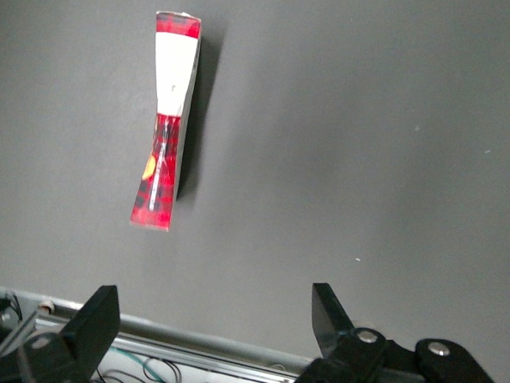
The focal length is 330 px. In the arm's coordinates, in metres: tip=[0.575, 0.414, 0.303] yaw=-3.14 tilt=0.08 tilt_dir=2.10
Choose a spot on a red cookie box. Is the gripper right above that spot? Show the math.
Red cookie box: pixel (165, 125)
Where the gripper would land: (218, 168)
Error right in the picture ≈ -0.050 m
Error up in the picture ≈ 0.065 m
Picture right, in the arm's axes = (cos(yaw), sin(yaw)) = (cos(-3.14), sin(-3.14)) = (-1.000, -0.002)
Picture up, in the arm's axes = (-sin(yaw), cos(yaw)) = (0.002, -1.000)
Move = error right × picture right + error up × picture up = -0.050 × (-1.000, -0.002) + 0.065 × (0.002, -1.000) = (0.050, -0.065) m
Goal = tip + move = (0.575, 0.414) + (0.050, -0.065) = (0.625, 0.349) m
Distance to move = √(0.050² + (-0.065)²) = 0.082 m
Lined up (within 0.02 m)? 0.082 ≥ 0.02, so no
